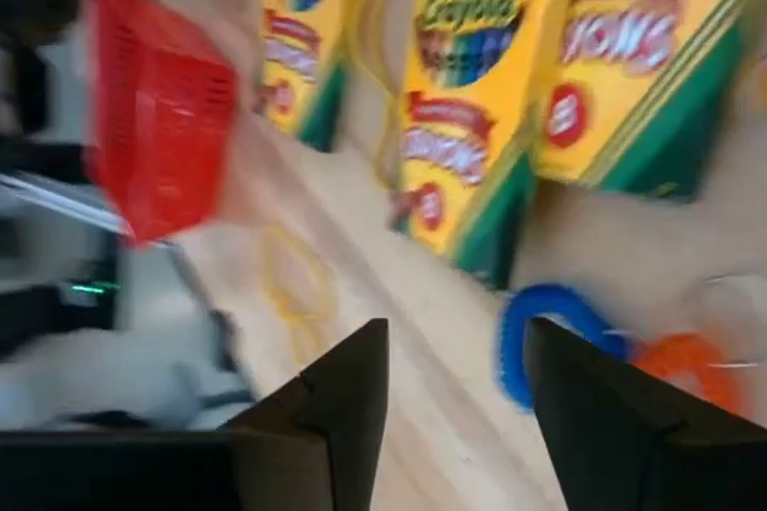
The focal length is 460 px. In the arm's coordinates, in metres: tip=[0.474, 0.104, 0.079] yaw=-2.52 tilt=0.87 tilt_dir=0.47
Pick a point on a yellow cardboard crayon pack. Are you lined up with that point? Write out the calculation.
Yellow cardboard crayon pack: pixel (483, 51)
Going straight down, the gripper lands at: (603, 280)
Error right in the picture ≈ -0.033 m
Error up in the picture ≈ 0.073 m
Picture right, in the arm's axes = (cos(yaw), sin(yaw)) = (cos(-2.52), sin(-2.52)) = (-0.813, -0.582)
Picture up, in the arm's axes = (-sin(yaw), cos(yaw)) = (0.582, -0.813)
Move = error right · picture right + error up · picture up = -0.033 · (-0.813, -0.582) + 0.073 · (0.582, -0.813) = (0.069, -0.040) m
Target = tip + move = (0.474, 0.104) + (0.069, -0.040) = (0.543, 0.064) m
Distance to move = √(0.069² + (-0.040)²) = 0.080 m
Lined up (within 0.02 m)? 0.080 ≥ 0.02, so no
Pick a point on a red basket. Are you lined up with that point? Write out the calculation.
Red basket: pixel (164, 77)
Going straight down, the gripper lands at: (603, 280)
Error right in the picture ≈ -0.231 m
Error up in the picture ≈ 0.082 m
Picture right, in the arm's axes = (cos(yaw), sin(yaw)) = (cos(-2.52), sin(-2.52)) = (-0.813, -0.582)
Picture up, in the arm's axes = (-sin(yaw), cos(yaw)) = (0.582, -0.813)
Move = error right · picture right + error up · picture up = -0.231 · (-0.813, -0.582) + 0.082 · (0.582, -0.813) = (0.236, 0.068) m
Target = tip + move = (0.474, 0.104) + (0.236, 0.068) = (0.710, 0.172) m
Distance to move = √(0.236² + 0.068²) = 0.246 m
Lined up (within 0.02 m)? 0.246 ≥ 0.02, so no
